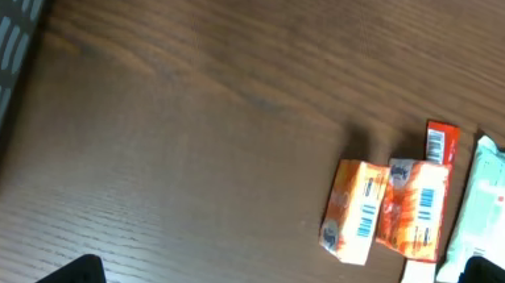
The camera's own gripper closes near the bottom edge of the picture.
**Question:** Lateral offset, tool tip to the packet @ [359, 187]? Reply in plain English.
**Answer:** Something like 6 cm right.

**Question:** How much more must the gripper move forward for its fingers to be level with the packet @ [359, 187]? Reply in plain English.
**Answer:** Estimated 19 cm.

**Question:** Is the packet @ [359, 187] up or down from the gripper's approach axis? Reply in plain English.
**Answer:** Go down.

